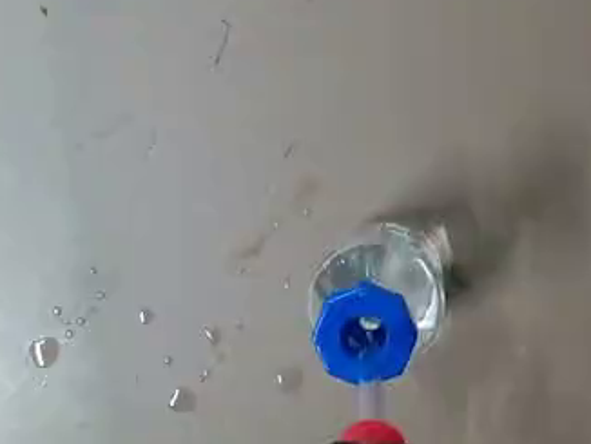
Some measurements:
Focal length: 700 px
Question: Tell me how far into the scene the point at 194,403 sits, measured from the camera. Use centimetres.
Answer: 37.1

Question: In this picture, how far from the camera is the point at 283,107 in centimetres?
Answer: 34.1

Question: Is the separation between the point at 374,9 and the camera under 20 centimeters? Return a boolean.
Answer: false

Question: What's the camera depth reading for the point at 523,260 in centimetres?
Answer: 33.1

